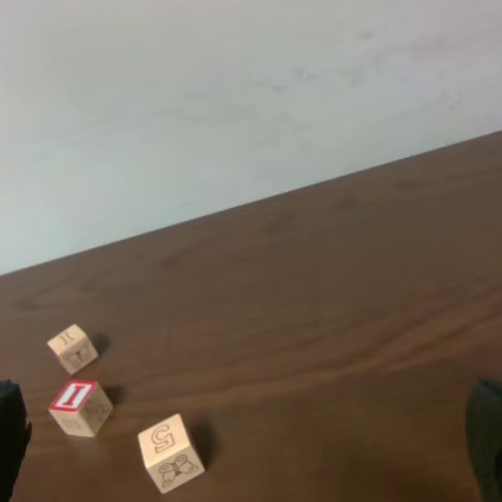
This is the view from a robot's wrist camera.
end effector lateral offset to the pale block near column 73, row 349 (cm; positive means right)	-15.2
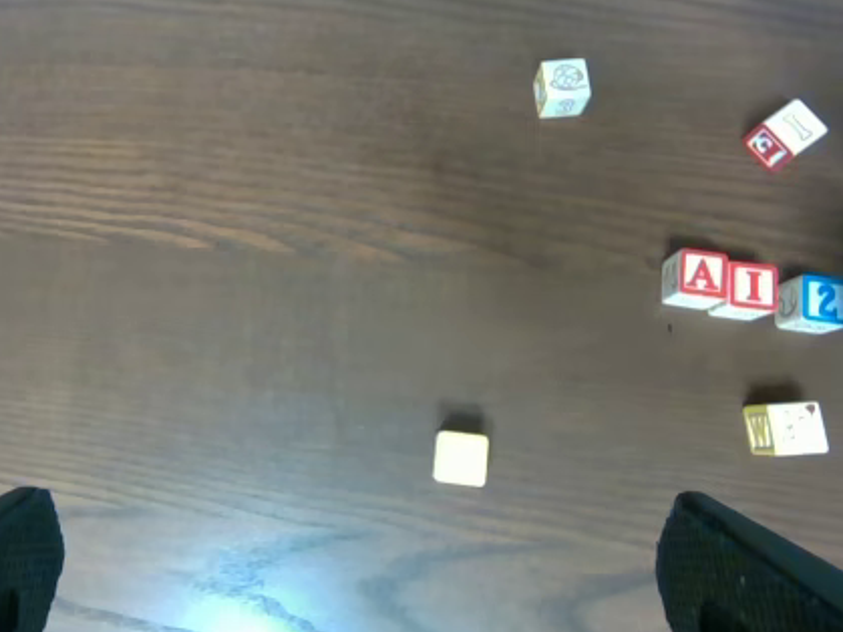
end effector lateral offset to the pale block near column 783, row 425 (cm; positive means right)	+25.6
